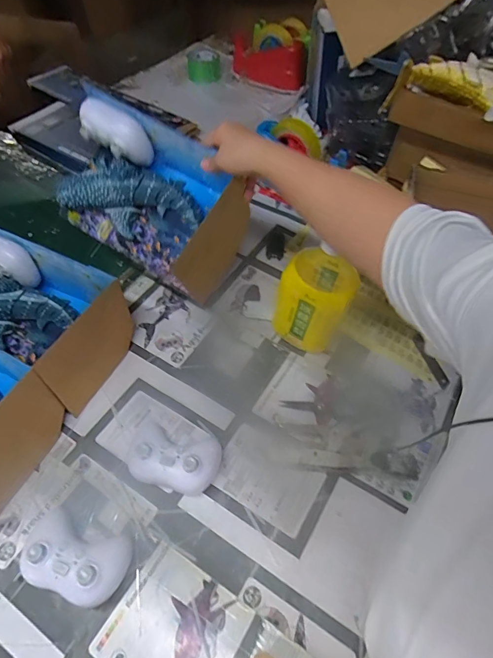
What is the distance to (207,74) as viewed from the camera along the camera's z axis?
1.155 meters

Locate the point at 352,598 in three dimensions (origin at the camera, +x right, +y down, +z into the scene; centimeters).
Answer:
(11.5, 29.3, 41.8)

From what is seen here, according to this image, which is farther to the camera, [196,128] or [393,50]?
[196,128]

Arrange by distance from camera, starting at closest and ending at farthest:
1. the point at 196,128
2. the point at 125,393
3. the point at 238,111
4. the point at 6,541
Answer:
the point at 6,541 → the point at 125,393 → the point at 196,128 → the point at 238,111

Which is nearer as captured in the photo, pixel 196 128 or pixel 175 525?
pixel 175 525

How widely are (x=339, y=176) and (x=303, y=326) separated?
0.687ft

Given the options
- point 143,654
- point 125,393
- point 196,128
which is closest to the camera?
point 143,654

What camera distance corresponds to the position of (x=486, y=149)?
24.28 inches

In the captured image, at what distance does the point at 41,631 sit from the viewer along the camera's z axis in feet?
1.330

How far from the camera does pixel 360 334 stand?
617 mm

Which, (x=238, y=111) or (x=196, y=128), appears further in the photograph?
(x=238, y=111)

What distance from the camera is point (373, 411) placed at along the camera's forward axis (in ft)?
1.794

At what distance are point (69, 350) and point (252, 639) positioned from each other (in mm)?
411

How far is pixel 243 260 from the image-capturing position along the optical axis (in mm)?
723

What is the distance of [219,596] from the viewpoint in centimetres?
42.0

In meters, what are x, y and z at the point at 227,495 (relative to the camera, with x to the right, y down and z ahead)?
(-0.023, 0.206, 0.480)

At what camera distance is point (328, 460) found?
1.583 ft

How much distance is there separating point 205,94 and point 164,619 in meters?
1.237

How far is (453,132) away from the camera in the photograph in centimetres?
62.8

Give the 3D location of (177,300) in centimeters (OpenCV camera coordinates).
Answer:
(-11.7, -4.8, 67.0)

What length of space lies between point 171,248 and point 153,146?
0.151 m

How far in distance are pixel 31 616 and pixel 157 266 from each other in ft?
1.442

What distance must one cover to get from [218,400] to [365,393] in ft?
0.699
